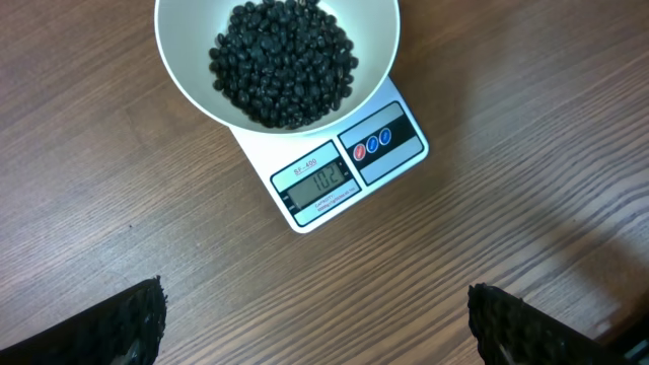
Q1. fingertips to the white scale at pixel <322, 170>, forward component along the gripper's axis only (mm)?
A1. 207

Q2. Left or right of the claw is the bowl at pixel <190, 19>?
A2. left

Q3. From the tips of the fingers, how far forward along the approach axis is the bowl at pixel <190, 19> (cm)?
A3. 21.1

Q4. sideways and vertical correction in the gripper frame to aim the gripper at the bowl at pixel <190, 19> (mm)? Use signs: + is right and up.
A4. -104, 75

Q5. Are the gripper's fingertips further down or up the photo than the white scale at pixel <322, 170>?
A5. down

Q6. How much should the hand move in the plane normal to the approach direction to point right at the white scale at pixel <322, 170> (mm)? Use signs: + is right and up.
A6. -2, -51

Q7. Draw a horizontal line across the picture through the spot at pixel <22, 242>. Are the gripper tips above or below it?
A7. below

